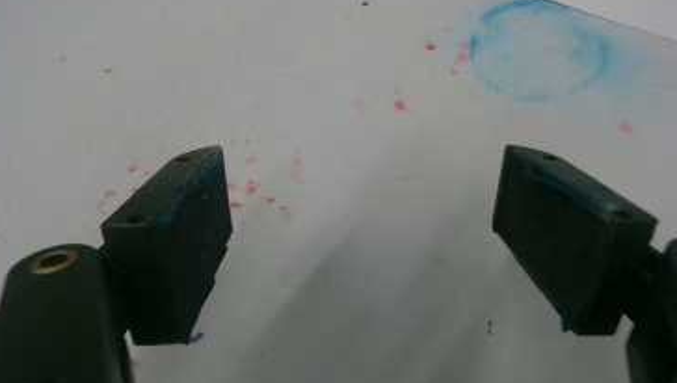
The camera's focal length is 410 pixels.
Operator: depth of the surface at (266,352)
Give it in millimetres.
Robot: That's 115 mm.
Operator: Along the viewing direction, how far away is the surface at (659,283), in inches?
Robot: The surface at (659,283) sits about 2.6 in away.
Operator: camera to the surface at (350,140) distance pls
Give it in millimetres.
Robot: Maybe 143 mm.
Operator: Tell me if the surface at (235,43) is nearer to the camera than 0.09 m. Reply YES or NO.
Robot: NO.
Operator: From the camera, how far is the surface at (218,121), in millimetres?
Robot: The surface at (218,121) sits about 159 mm away.
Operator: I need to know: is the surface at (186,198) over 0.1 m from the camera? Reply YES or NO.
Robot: NO.
